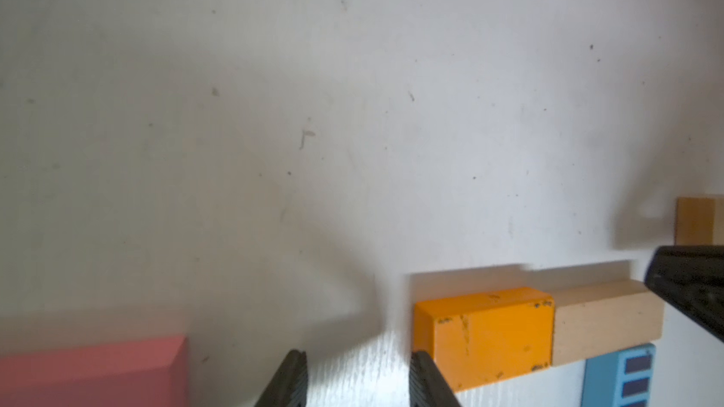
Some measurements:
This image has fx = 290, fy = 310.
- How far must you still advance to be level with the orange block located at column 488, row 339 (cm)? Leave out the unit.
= 1.2
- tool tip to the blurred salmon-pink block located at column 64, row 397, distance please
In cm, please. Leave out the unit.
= 7.5
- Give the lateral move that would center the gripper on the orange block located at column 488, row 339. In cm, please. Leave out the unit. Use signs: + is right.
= 4.8
